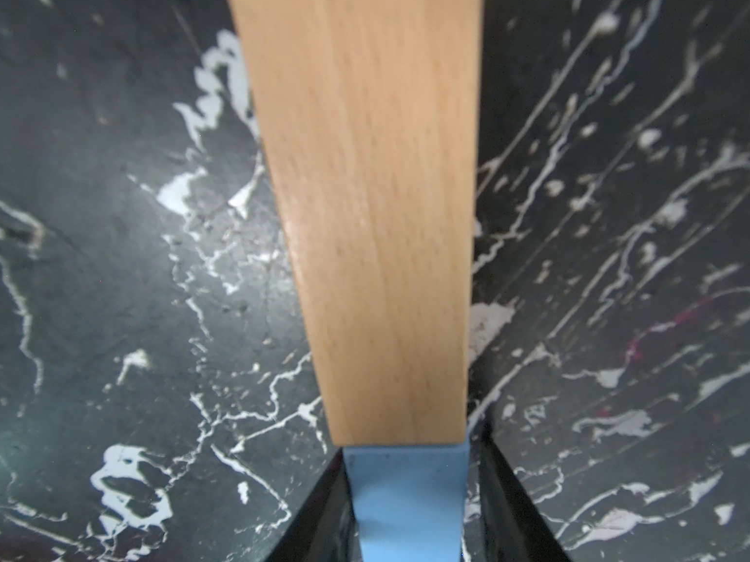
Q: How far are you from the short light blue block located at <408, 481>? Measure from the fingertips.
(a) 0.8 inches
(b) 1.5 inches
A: a
